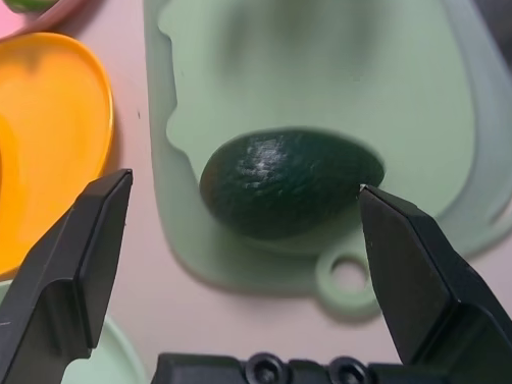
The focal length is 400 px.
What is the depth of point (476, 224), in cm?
19.4
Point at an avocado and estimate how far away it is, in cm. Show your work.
Position in the image: (271, 183)
Opposite edges: (201, 192), (384, 172)
Size in pixels = sqrt((384 - 201)^2 + (192 - 172)^2) = 184 px
True size ≈ 8.9 cm
Depth = focal length * true size / size in pixels = 400 * 8.9 / 184 = 19.3 cm
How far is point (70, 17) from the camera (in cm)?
36.6
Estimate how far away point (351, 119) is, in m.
0.237
